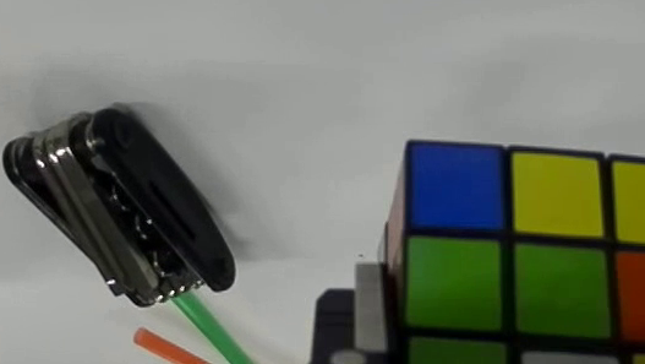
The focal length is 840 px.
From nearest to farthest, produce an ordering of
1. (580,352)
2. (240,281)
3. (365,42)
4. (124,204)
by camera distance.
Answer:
(580,352)
(365,42)
(124,204)
(240,281)

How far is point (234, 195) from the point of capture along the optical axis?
319 millimetres

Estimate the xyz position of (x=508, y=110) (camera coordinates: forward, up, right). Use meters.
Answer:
(0.277, 0.023, 0.062)

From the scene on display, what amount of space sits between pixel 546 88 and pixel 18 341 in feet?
0.946

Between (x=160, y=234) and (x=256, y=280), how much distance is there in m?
0.075

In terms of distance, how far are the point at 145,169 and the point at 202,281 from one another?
5.2 cm

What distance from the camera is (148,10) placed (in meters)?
0.256

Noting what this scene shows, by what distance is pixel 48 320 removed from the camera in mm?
400

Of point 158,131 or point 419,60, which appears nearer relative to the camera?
point 419,60

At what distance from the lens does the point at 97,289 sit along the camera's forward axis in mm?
377

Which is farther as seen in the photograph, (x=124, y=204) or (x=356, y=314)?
(x=124, y=204)

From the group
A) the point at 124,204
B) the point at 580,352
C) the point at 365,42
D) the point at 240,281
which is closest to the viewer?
the point at 580,352

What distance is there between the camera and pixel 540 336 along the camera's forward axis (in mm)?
141

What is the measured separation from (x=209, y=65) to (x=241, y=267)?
11.3 centimetres

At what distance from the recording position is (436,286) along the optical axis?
0.144m

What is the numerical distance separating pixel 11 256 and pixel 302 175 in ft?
0.463

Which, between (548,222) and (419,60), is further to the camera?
(419,60)

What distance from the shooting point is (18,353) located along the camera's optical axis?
42.8 cm

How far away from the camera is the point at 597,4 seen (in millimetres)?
243

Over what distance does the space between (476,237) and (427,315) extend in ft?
0.058

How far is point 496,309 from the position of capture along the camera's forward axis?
0.143 metres

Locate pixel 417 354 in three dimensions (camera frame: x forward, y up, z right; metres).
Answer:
(0.138, -0.029, 0.016)

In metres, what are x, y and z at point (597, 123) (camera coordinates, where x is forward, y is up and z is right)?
(0.279, 0.019, 0.092)
